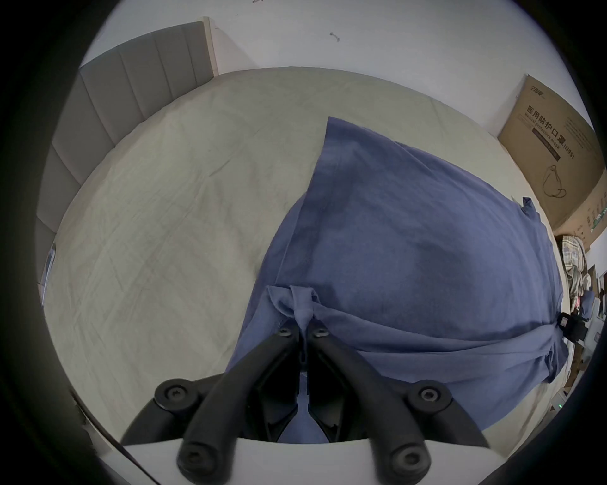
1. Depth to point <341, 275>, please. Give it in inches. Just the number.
4.9
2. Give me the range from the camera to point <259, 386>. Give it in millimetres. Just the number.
51
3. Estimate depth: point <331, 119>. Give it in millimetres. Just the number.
196
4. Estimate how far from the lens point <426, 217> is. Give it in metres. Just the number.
0.147
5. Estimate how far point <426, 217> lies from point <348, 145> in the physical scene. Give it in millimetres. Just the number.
114
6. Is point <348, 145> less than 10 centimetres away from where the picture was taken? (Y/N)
N
